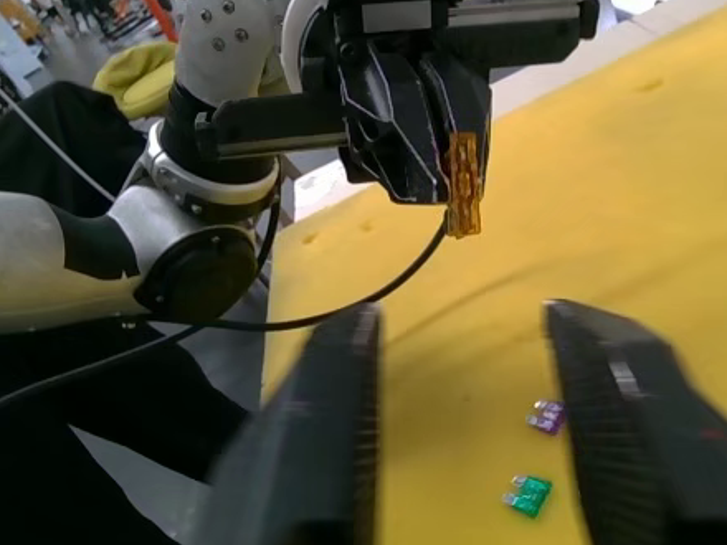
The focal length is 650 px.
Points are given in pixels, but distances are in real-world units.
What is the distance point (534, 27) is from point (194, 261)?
222 millimetres

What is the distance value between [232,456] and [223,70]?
26.0 cm

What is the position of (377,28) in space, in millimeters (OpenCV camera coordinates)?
(4, -69, 184)

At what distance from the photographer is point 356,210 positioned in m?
0.572

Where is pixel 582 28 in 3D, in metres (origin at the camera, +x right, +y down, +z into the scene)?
(0.066, -0.074, 0.192)

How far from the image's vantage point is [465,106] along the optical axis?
163 mm

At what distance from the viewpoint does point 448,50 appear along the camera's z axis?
18.5 centimetres

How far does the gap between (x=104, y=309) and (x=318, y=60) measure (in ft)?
0.693

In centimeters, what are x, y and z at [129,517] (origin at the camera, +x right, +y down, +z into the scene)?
(-29.6, 31.2, 84.9)

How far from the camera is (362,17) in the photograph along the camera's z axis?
18.4 cm

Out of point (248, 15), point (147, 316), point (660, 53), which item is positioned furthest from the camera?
point (660, 53)

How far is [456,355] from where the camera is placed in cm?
37.3

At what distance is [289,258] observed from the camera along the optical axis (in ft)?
1.840

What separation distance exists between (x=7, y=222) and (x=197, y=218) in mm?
88

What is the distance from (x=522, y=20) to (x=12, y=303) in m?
0.258

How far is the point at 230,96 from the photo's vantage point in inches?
11.97

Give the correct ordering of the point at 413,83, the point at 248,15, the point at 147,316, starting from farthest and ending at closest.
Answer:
1. the point at 147,316
2. the point at 248,15
3. the point at 413,83

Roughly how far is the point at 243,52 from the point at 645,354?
0.845ft

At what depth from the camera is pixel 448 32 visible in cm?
18.7

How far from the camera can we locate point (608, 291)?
1.166 feet

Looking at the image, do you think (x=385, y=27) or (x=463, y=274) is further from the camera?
(x=463, y=274)

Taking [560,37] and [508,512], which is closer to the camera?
[560,37]

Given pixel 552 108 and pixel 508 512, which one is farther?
pixel 552 108
